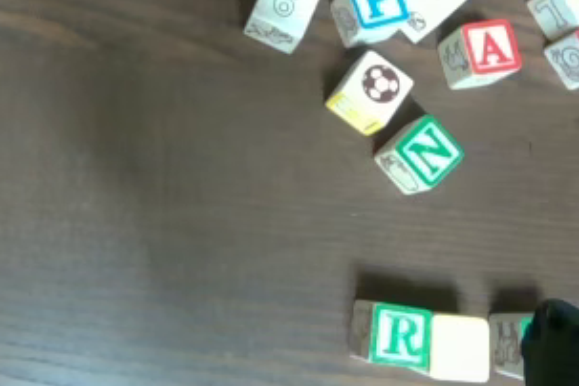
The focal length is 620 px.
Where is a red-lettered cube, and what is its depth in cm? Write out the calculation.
Pixel: (482, 58)
Edges: (471, 23), (488, 83)
Apparent size = √((488 − 471)² + (83 − 23)²) = 62 px
Real size ≈ 3.5 cm
Distance from the camera = focal length × real size ÷ apparent size = 620 × 3.5 ÷ 62 = 35.0 cm
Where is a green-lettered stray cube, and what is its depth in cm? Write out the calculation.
Pixel: (417, 157)
Edges: (394, 180), (446, 132)
Apparent size = √((446 − 394)² + (180 − 132)²) = 71 px
Real size ≈ 3.7 cm
Distance from the camera = focal length × real size ÷ apparent size = 620 × 3.7 ÷ 71 = 32.3 cm
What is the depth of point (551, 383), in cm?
8.9
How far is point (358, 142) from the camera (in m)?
0.350
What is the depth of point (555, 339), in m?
0.088
